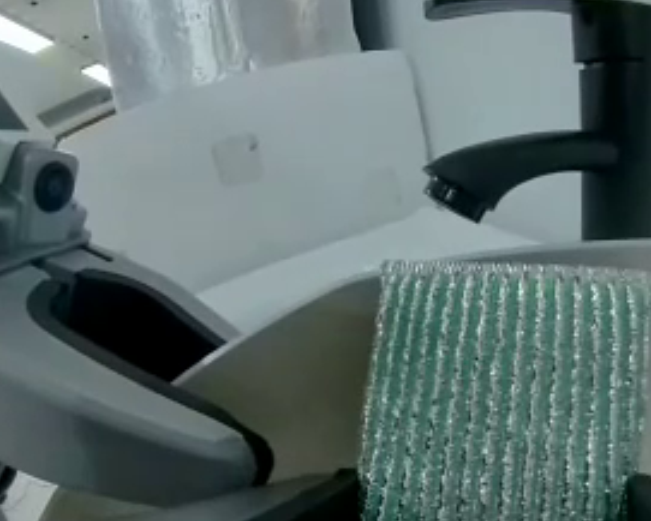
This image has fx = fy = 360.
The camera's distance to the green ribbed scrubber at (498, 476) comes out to 0.065 m.
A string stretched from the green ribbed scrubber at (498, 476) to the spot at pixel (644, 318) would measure 0.054 m.
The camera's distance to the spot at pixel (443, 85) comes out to 0.421 m.
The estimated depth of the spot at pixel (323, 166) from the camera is 0.496 m.
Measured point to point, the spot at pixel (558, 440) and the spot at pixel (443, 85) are 0.453 m apart.
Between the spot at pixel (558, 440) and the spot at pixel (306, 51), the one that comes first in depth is the spot at pixel (558, 440).
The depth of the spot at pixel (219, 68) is 0.496 m.
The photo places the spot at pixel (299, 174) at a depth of 0.495 m.
